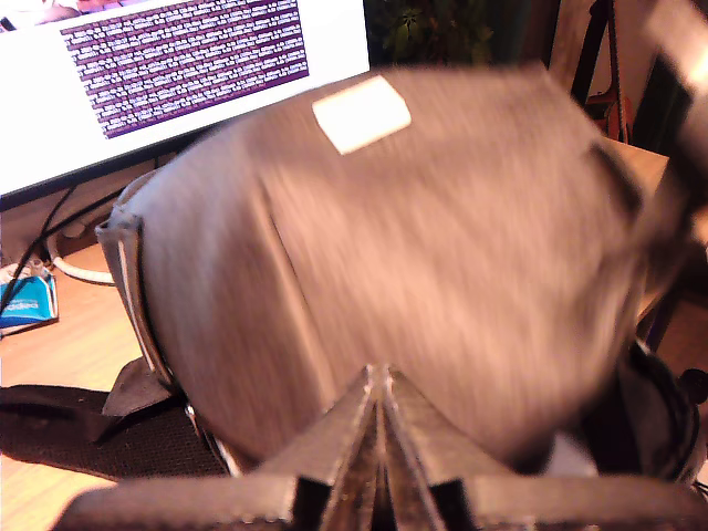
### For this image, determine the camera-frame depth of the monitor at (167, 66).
around 558 millimetres

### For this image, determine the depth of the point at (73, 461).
around 408 millimetres

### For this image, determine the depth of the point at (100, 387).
around 472 millimetres

